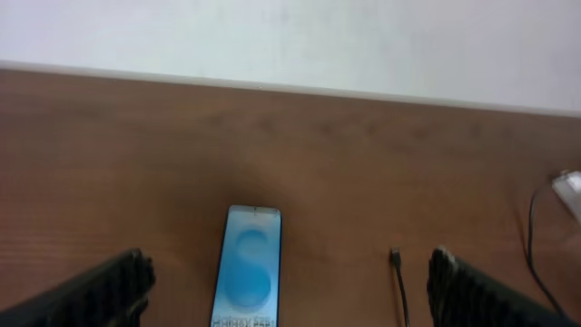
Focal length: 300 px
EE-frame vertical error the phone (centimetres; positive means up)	-20.4
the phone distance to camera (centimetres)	35.7
